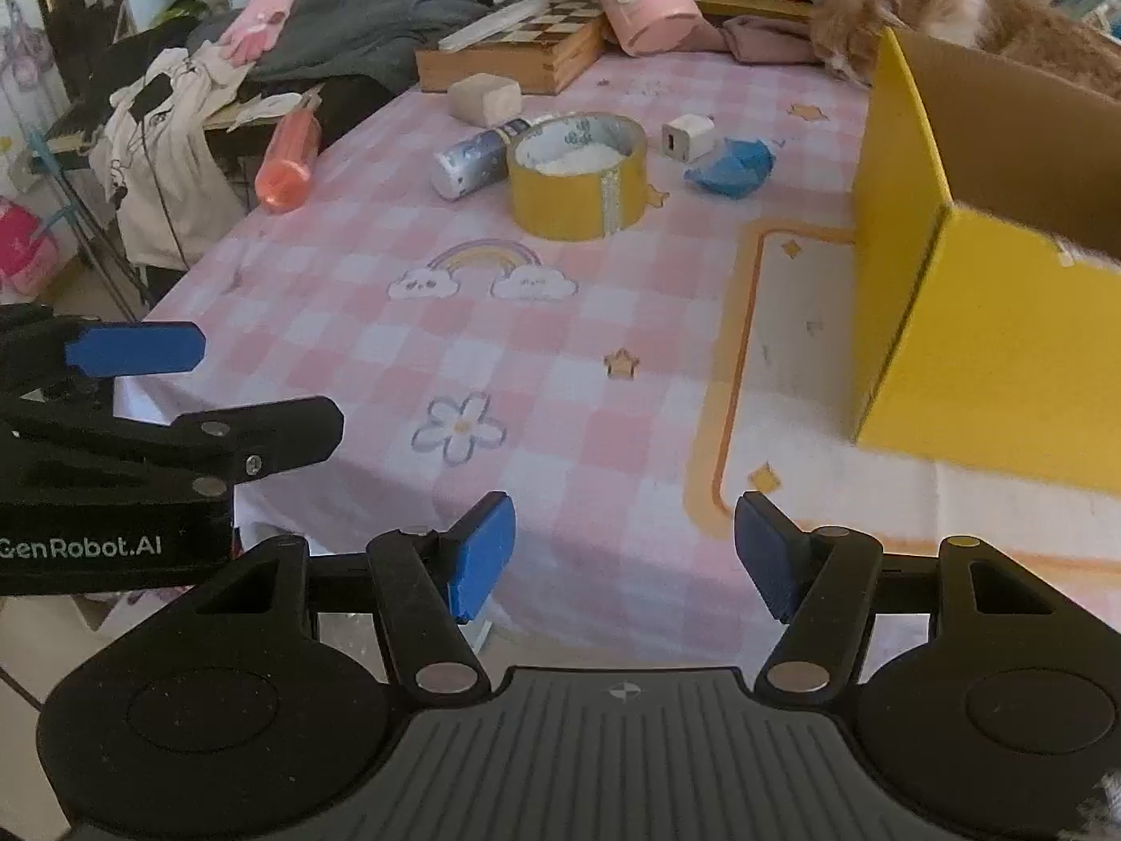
Cropping slivers off the image's upper edge, which object is lost sooner, the tape roll or the fuzzy pink glove?
A. the tape roll
B. the fuzzy pink glove
Answer: B.
Which way could the fuzzy pink glove slide in the image and risk hitting the tape roll, left or right?
A. right
B. left
Answer: A.
Would turning the camera to the right make the fuzzy pink glove drift toward the edge of the frame?
A. no
B. yes
Answer: B.
A graduated filter darkens the photo progressively toward its top edge. Which of the tape roll or the fuzzy pink glove gets darkened more?
A. the tape roll
B. the fuzzy pink glove
Answer: B.
In a depth visualization where nearer surfaces are drawn brighter, which would appear darker, the fuzzy pink glove or the tape roll?
A. the tape roll
B. the fuzzy pink glove
Answer: B.
Which statement about distance from the camera is true: the fuzzy pink glove is nearer or the tape roll is nearer?
A. the fuzzy pink glove is nearer
B. the tape roll is nearer
Answer: B.
